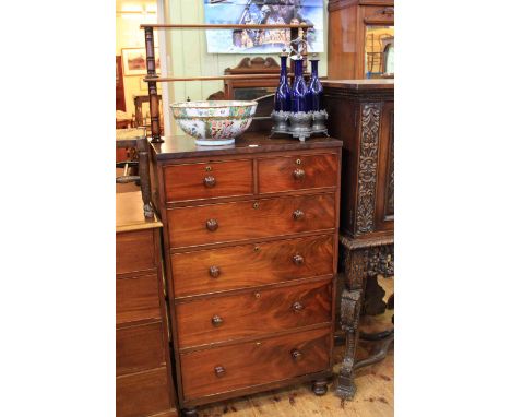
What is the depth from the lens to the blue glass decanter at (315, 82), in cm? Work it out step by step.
Opposite edges: (311, 58), (318, 111)
Physical size across the view ≈ 19.0 cm
Size in pixels = √((318 - 311)² + (111 - 58)²) = 53 px
Focal length ≈ 470 px
Distance from the camera = focal length × physical size / size in pixels = 470 × 19.0 / 53 = 168.5 cm
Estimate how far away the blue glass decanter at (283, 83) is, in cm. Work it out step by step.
Opposite edges: (284, 54), (281, 111)
Physical size across the view ≈ 20.6 cm
Size in pixels = √((284 - 281)² + (111 - 54)²) = 57 px
Distance from the camera = focal length × physical size / size in pixels = 470 × 20.6 / 57 = 169.9 cm
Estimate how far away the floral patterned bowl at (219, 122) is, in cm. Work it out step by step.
Opposite edges: (170, 110), (256, 110)
Physical size across the view ≈ 28.3 cm
Size in pixels = 256 - 170 = 86 px
Distance from the camera = focal length × physical size / size in pixels = 470 × 28.3 / 86 = 154.7 cm
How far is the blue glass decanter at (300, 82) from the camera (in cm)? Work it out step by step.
Opposite edges: (300, 58), (300, 112)
Physical size across the view ≈ 19.0 cm
Size in pixels = 112 - 58 = 54 px
Distance from the camera = focal length × physical size / size in pixels = 470 × 19.0 / 54 = 165.4 cm
